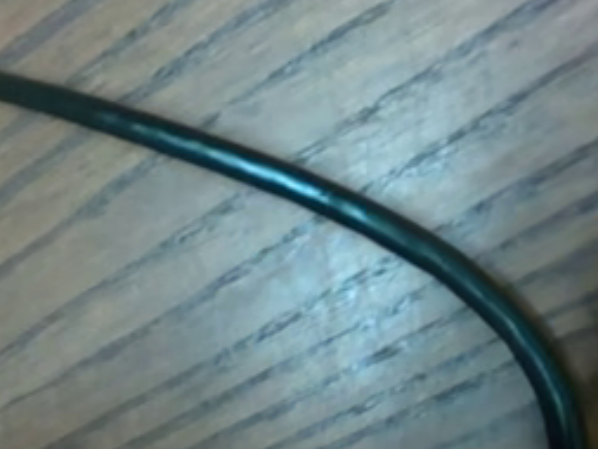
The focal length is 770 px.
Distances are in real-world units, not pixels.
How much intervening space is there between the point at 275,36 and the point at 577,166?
4.4 cm

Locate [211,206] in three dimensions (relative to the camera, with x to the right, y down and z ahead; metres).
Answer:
(-0.013, -0.002, 0.114)

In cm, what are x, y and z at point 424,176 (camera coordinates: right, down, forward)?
(1.6, -0.6, 10.7)

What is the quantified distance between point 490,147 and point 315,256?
27 mm

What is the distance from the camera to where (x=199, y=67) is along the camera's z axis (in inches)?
4.54

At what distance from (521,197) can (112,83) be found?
0.204 ft

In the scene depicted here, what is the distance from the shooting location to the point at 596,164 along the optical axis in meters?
0.102

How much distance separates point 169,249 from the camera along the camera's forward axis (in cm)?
11.5

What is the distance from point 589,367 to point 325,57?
0.054m

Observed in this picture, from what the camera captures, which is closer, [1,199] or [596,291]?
[596,291]

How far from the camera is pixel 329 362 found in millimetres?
108

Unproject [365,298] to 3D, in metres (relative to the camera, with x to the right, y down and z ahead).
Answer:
(0.009, 0.010, 0.108)

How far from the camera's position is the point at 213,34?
0.378 feet

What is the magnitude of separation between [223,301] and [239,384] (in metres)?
0.012

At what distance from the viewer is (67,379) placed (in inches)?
4.64

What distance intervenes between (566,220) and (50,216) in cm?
7.5

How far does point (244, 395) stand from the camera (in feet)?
0.364

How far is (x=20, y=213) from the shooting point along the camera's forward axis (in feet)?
0.398

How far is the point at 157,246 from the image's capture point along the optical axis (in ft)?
0.379
